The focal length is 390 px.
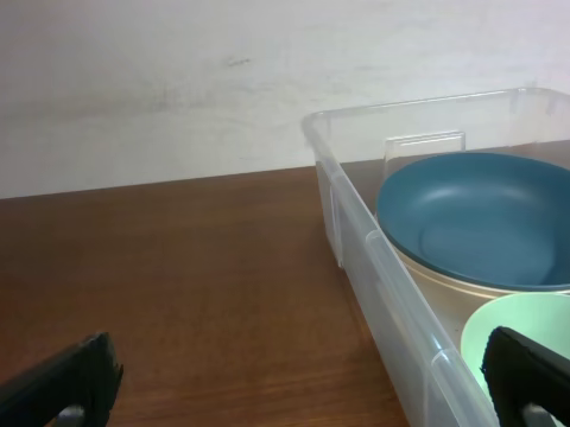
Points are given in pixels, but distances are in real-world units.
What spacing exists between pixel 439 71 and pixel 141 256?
0.492 m

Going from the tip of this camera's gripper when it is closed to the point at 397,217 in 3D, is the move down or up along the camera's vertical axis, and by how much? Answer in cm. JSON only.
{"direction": "up", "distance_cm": 3.0}

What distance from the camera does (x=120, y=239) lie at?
0.496m

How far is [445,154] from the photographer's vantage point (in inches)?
15.88

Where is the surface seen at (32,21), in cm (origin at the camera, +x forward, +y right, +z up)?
(52.5, -33.3, 25.4)

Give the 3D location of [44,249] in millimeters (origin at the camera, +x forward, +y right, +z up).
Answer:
(493, -298, -45)

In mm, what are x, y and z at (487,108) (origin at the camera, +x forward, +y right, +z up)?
(411, 223, 116)

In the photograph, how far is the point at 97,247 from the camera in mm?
485

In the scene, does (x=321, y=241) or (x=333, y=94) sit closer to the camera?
(x=321, y=241)

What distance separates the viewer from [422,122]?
1.361 feet

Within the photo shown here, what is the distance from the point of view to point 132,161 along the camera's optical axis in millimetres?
620

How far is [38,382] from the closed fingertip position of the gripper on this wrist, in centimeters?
5.4

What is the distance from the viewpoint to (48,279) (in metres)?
0.436

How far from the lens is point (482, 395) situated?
0.398 ft

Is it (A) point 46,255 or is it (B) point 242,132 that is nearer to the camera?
(A) point 46,255

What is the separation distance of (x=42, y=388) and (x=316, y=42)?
55.7cm

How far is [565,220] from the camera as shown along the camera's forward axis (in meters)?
0.340

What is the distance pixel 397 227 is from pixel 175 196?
35.7 centimetres

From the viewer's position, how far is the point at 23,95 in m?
0.568

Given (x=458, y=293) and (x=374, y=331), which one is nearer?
(x=458, y=293)

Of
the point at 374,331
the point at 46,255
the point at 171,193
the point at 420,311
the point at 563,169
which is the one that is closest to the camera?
the point at 420,311

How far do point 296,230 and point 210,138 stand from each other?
0.768 ft

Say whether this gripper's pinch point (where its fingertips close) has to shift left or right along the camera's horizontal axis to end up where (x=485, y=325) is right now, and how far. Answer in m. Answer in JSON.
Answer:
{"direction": "right", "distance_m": 0.118}

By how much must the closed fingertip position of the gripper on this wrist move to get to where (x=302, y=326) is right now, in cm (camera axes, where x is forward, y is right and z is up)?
(23.8, 1.1, -6.4)

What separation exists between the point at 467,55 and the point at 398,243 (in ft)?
1.340

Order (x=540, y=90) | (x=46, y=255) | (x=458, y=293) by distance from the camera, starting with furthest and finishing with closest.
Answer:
(x=46, y=255)
(x=540, y=90)
(x=458, y=293)
